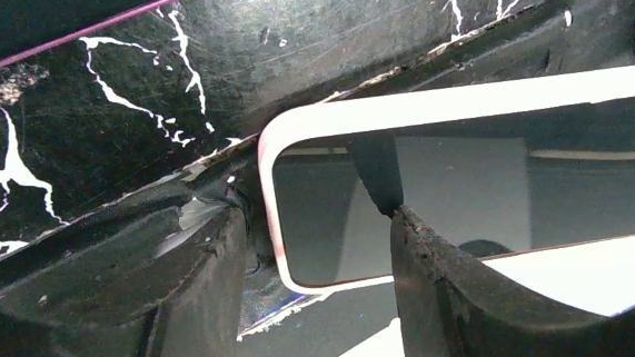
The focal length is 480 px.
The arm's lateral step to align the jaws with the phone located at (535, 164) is 65 millimeters right.
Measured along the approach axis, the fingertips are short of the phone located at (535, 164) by 9 millimeters.
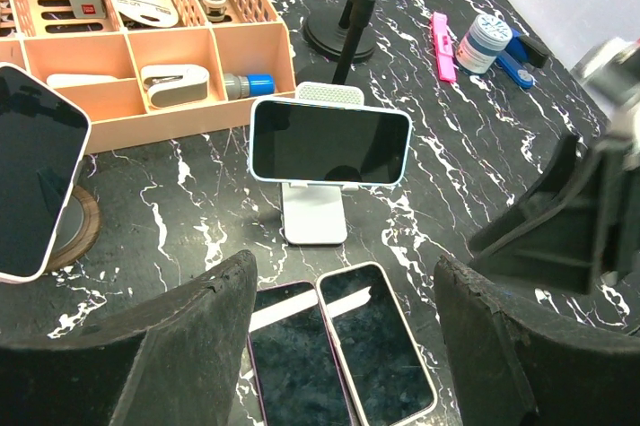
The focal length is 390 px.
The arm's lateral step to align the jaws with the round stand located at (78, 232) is 239 millimeters left.
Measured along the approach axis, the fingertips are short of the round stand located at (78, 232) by 123 millimeters.
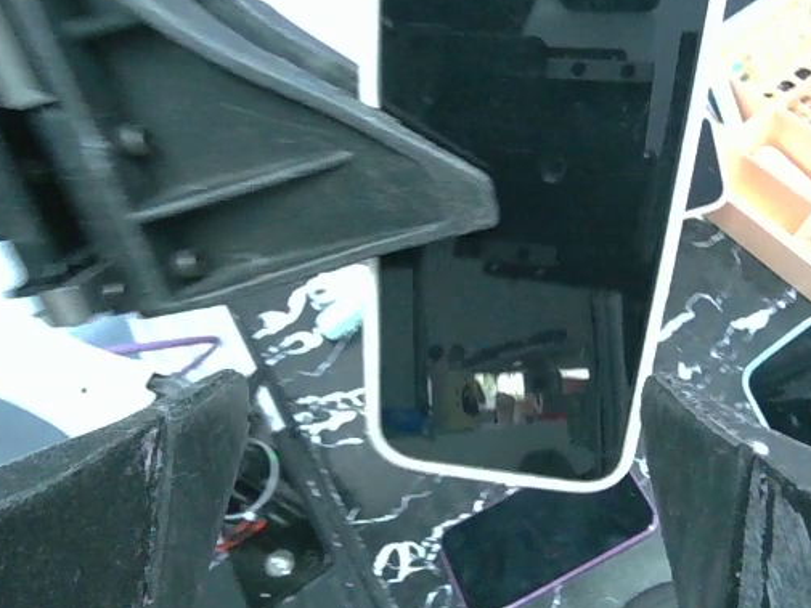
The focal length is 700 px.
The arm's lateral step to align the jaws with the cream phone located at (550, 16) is 24 millimeters right.
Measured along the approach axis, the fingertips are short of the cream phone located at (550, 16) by 58 millimeters.
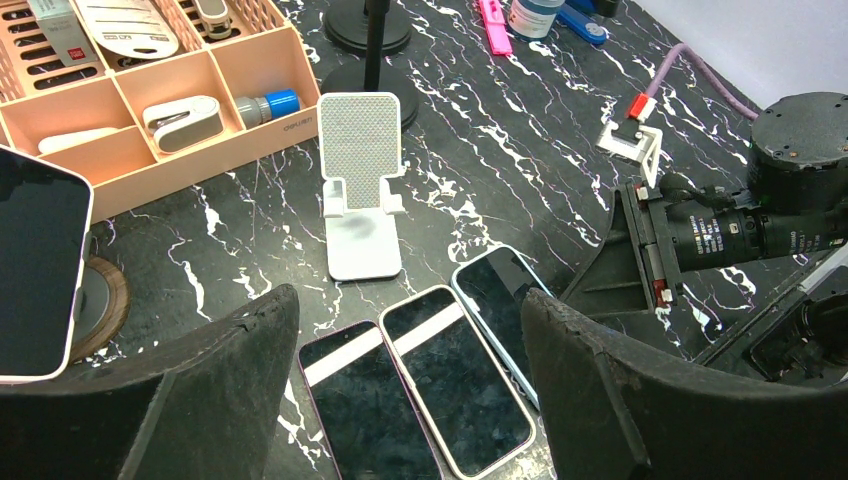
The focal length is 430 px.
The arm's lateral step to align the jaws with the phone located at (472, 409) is 47 millimeters right.
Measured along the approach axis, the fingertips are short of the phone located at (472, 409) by 37 millimeters.
